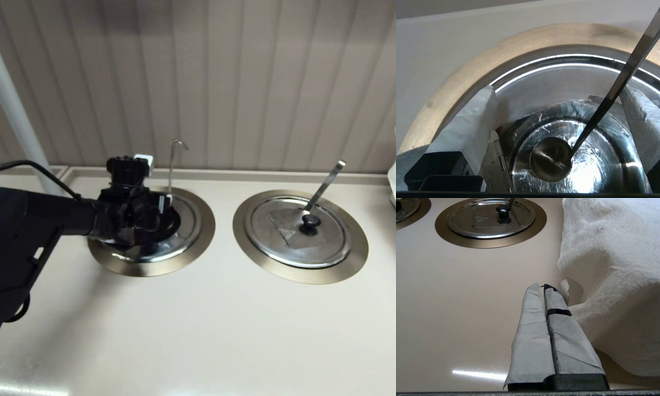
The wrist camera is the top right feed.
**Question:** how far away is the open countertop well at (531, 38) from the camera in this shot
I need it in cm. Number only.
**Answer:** 17.8

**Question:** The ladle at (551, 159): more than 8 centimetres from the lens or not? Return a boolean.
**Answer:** true

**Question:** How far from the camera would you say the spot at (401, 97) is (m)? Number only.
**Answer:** 0.188

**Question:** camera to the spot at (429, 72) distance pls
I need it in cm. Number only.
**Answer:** 19.5

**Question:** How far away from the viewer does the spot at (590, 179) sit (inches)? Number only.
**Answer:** 5.1

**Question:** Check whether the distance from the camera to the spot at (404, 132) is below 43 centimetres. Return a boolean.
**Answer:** true

